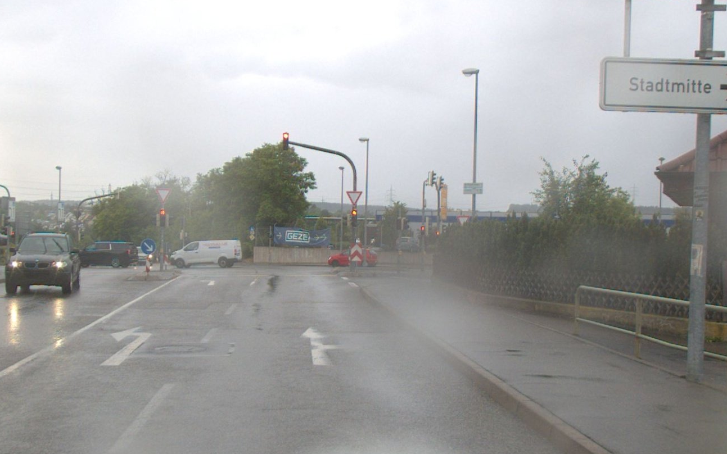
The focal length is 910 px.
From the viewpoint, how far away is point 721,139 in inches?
641

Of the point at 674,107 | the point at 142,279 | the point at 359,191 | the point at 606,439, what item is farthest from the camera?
the point at 359,191

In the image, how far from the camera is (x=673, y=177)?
1630cm

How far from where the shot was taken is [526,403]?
26.7ft

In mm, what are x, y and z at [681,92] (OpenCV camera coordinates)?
(3141, -1263, 9170)

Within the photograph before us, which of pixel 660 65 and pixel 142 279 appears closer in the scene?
pixel 660 65

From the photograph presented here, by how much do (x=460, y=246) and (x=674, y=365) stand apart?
11.9 m

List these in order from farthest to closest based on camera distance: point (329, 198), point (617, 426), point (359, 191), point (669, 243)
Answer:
point (359, 191) → point (329, 198) → point (669, 243) → point (617, 426)

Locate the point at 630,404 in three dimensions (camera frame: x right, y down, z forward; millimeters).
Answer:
(2344, 1492, 8115)

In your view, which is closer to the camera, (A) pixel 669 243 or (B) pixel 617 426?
(B) pixel 617 426

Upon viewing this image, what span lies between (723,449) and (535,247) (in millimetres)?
12471

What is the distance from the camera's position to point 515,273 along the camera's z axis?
19211mm

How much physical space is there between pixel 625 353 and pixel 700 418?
405 centimetres

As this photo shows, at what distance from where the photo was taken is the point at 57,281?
25.1m

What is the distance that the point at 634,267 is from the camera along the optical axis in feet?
52.6

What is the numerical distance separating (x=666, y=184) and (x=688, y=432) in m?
10.1

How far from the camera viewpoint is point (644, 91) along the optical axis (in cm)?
916

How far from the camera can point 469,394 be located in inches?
357

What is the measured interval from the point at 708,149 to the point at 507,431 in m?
10.5

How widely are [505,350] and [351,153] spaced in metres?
34.3

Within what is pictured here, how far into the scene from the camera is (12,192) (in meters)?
65.3

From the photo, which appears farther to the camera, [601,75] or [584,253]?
[584,253]

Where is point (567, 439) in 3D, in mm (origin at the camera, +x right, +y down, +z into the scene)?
(1488, 1482, 6710)
